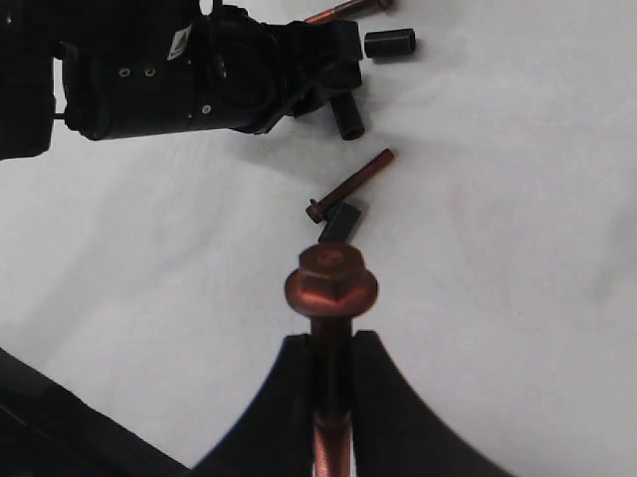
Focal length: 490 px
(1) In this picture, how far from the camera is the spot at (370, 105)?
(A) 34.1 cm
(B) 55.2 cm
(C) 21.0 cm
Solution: (A)
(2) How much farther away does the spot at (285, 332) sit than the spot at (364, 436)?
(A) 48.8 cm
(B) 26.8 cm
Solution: (B)
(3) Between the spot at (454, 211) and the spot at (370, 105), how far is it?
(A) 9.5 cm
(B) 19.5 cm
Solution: (A)
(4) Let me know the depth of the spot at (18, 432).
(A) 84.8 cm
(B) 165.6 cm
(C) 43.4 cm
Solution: (C)
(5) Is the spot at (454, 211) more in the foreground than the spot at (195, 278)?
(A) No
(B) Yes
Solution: (B)
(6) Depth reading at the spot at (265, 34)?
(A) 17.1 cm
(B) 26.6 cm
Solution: (B)
